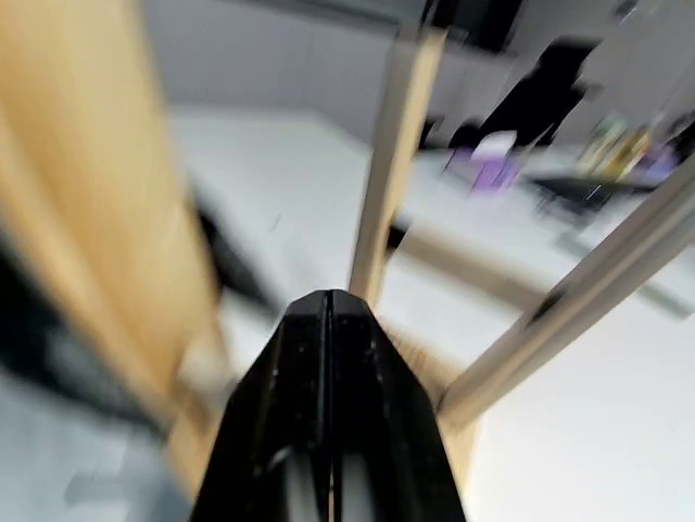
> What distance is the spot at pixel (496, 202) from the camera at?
approximately 0.678 metres
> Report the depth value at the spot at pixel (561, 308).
approximately 0.164 metres
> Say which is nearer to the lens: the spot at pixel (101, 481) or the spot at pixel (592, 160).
the spot at pixel (101, 481)
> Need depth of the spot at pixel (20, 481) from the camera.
approximately 0.186 metres
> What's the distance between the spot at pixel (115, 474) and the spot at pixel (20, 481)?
approximately 0.052 metres
